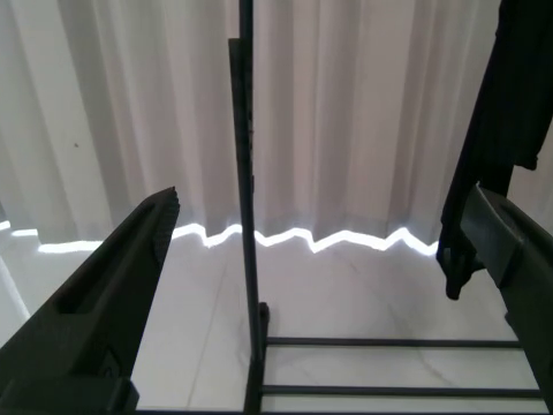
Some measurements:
Tell me if the spot at (379, 135) is beyond 27 in from the camera.
Yes
Give the depth of the spot at (436, 336) relative to the camera. [inches] Use a full sentence.
In camera coordinates, the spot at (436, 336) has a depth of 40 in.
How far is the spot at (453, 46) from me, looking through this camera in inches? Use a full sentence.
The spot at (453, 46) has a depth from the camera of 39 in.
What distance is there between the spot at (436, 336) and the spot at (379, 135) in inches? Use a full sentence.
The estimated distance from the spot at (379, 135) to the spot at (436, 336) is 24 in.
Please verify whether the lens is less than 20 in from the spot at (159, 76).
No
Estimate the distance from the camera to the spot at (307, 123). [inches] Use a full sentence.
Measured from the camera, the spot at (307, 123) is 45 in away.
